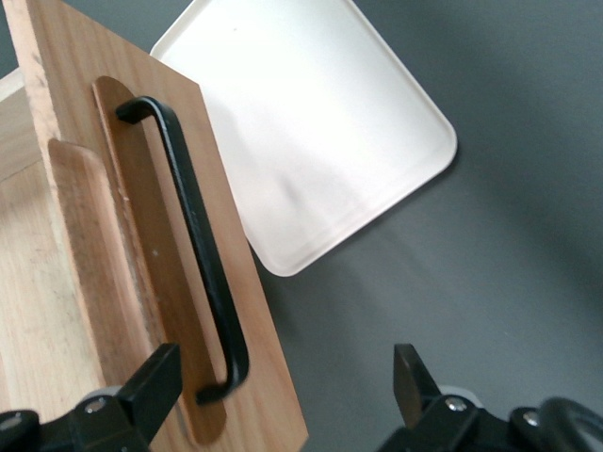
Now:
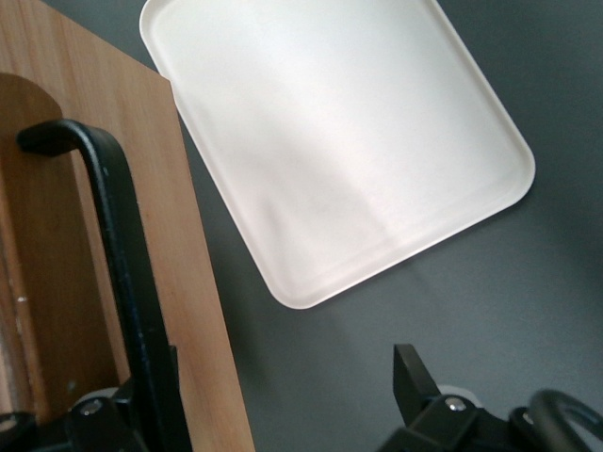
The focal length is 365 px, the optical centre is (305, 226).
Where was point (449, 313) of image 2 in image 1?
[406, 266]
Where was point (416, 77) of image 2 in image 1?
[358, 81]
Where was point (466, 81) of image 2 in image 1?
[396, 78]
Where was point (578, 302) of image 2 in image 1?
[506, 244]
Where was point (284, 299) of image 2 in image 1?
[275, 271]
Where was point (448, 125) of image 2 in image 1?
[386, 115]
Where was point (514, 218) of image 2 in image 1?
[448, 182]
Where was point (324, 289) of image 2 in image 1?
[306, 259]
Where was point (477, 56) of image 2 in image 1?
[402, 58]
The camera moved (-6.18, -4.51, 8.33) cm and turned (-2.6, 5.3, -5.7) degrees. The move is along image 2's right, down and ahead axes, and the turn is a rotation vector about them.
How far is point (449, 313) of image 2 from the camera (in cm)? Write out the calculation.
Match in image 1: (406, 266)
Lens distortion: small
With the camera's turn undone = (406, 266) rotated by (2.6, -5.3, 5.7) degrees = (367, 257)
Parallax in x = 367 - 449 = -82 px
Pixels from centre = 367 - 305 = 62 px
Depth = (focal length * move right - pixels from centre * move ahead) / parallax = (365 * (-6.18) - 62 * 8.33) / (-82) = (-2255.7 - 516.46) / (-82) = -2772.16 / (-82) = 33.8 cm
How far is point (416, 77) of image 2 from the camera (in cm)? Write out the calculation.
Match in image 1: (358, 81)
Lens distortion: small
With the camera's turn undone = (358, 81) rotated by (2.6, -5.3, 5.7) degrees = (340, 68)
Parallax in x = 340 - 416 = -76 px
Pixels from centre = 340 - 305 = 35 px
Depth = (focal length * move right - pixels from centre * move ahead) / parallax = (365 * (-6.18) - 35 * 8.33) / (-76) = (-2255.7 - 291.55) / (-76) = -2547.25 / (-76) = 33.5 cm
